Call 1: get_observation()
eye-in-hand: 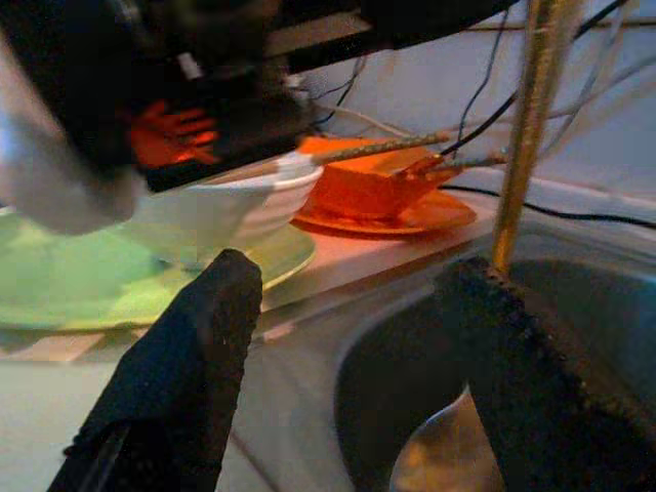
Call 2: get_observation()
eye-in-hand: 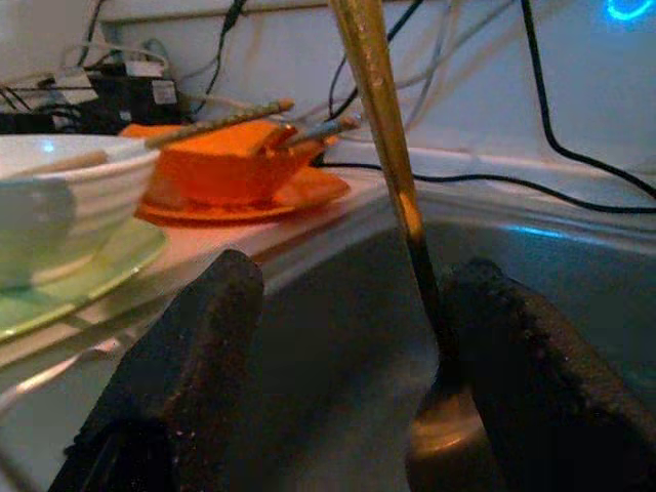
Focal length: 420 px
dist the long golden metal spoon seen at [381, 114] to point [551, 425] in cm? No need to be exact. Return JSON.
{"answer_cm": 6}
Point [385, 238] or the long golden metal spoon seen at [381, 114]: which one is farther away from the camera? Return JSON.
{"answer": "point [385, 238]"}
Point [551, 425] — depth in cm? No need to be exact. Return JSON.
{"answer_cm": 6}
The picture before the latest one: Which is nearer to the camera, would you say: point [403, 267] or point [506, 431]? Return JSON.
{"answer": "point [506, 431]"}
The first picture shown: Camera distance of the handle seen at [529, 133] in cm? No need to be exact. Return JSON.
{"answer_cm": 9}
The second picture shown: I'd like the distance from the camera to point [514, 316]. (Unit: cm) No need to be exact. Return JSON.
{"answer_cm": 7}
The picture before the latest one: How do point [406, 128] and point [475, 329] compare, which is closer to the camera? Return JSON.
{"answer": "point [475, 329]"}
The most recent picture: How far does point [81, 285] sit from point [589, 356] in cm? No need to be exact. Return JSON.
{"answer_cm": 21}
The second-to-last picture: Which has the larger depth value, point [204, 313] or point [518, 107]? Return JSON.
{"answer": "point [518, 107]"}
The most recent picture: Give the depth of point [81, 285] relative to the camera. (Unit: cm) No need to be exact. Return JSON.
{"answer_cm": 20}
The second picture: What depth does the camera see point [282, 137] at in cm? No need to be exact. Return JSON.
{"answer_cm": 29}
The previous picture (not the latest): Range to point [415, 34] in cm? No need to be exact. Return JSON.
{"answer_cm": 8}
